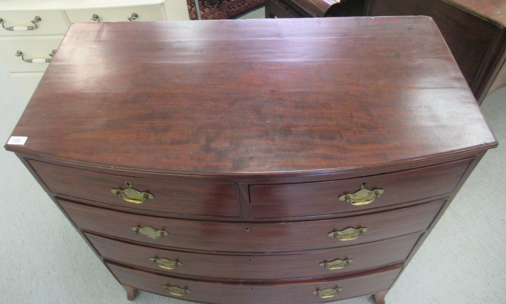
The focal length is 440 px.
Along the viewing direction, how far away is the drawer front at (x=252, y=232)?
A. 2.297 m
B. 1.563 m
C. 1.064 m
C. 1.064 m
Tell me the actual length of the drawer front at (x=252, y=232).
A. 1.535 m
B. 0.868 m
B. 0.868 m
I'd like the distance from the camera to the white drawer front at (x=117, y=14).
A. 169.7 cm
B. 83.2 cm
A. 169.7 cm
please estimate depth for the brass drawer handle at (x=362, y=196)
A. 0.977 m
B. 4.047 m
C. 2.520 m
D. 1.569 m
A. 0.977 m
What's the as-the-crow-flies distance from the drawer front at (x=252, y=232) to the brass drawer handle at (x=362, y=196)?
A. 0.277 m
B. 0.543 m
A. 0.277 m
